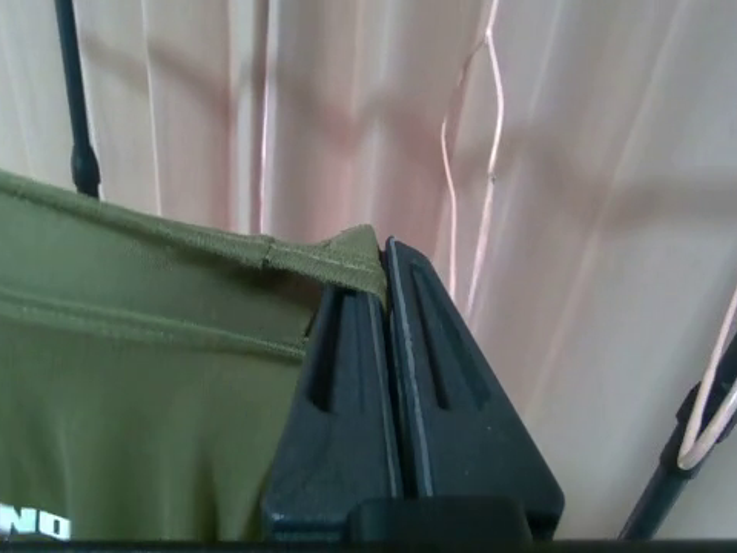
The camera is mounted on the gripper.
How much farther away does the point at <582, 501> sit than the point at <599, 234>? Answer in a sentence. The depth gap between the point at <599, 234> and the farther point at <582, 501> is 226 mm.
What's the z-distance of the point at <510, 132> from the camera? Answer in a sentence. From the lens, the point at <510, 132> is about 595 mm away.
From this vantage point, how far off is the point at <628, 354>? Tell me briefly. The point at <628, 354> is at a depth of 672 mm.
